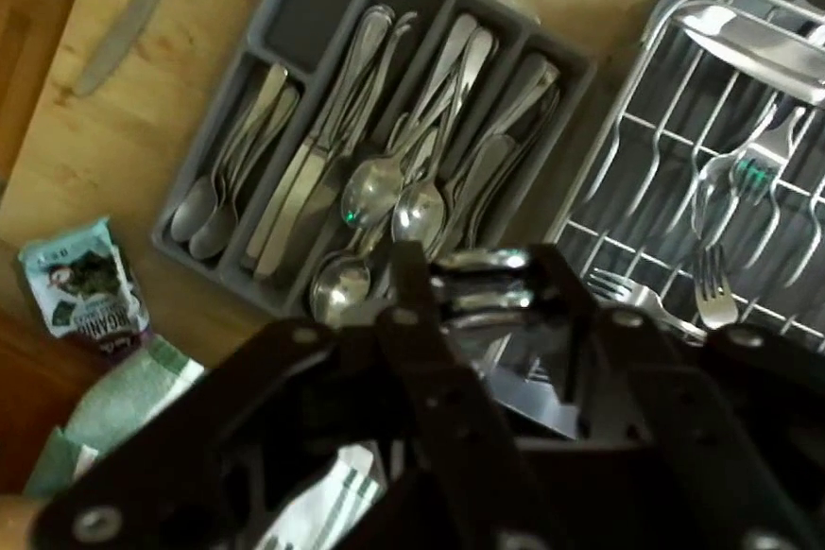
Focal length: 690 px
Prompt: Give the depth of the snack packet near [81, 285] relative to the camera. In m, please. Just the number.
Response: 0.610

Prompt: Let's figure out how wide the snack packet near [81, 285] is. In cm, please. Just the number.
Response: 9.0

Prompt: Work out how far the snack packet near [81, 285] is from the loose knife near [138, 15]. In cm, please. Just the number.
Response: 24.1

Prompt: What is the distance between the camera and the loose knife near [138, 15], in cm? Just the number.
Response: 60.1

